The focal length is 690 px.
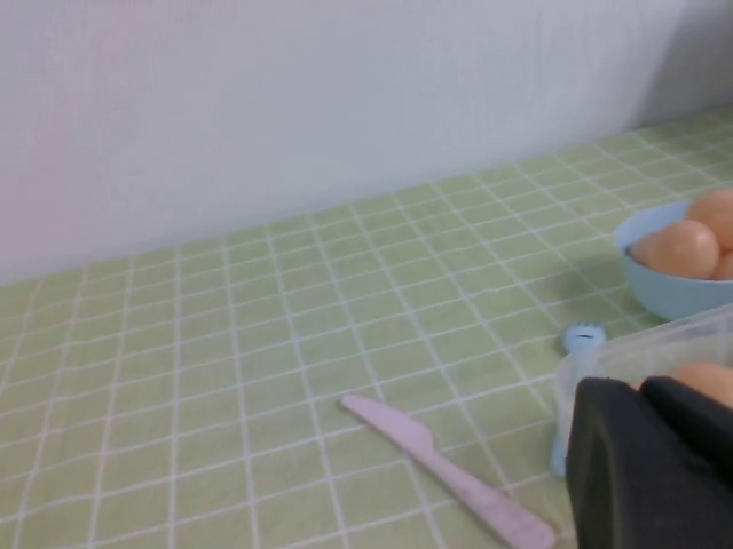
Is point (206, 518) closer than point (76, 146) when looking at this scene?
Yes

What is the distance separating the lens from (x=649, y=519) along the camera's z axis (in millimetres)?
69

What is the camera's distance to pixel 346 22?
68.8 centimetres

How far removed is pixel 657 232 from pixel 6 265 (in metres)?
0.63

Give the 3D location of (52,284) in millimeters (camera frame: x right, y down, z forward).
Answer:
(-330, 3, 733)

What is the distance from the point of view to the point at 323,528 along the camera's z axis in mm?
389

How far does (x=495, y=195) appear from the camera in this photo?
73.4 cm

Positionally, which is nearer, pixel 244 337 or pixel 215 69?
pixel 244 337

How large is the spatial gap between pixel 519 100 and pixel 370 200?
0.20 meters

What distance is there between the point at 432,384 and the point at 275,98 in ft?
1.21

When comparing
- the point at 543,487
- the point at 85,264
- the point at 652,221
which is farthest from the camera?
the point at 85,264

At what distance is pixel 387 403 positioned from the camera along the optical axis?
0.47m

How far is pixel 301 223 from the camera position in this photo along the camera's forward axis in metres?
0.76

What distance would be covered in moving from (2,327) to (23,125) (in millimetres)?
193

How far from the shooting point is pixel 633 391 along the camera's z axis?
0.349ft

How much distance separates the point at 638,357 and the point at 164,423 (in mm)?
319

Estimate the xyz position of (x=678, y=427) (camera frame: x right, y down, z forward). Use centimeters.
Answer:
(4.2, 2.0, 9.6)

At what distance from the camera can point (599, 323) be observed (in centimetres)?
50.0

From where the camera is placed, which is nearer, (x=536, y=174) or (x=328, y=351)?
(x=328, y=351)

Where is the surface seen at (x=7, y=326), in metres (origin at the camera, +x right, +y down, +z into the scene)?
(-0.343, 0.043, 0.667)

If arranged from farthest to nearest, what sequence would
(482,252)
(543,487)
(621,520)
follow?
(482,252), (543,487), (621,520)

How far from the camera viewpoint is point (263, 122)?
71.7 centimetres

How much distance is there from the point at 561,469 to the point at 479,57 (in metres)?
0.49
